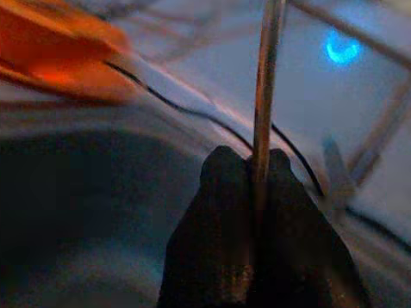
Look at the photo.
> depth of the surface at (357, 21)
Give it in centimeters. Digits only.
38.0
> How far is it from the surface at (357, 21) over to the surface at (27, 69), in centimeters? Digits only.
34.8
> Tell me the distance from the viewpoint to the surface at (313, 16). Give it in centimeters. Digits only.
40.0
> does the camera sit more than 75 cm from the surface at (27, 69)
nope
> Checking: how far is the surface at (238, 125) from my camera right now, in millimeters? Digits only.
458
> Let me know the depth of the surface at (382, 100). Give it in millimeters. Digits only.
388
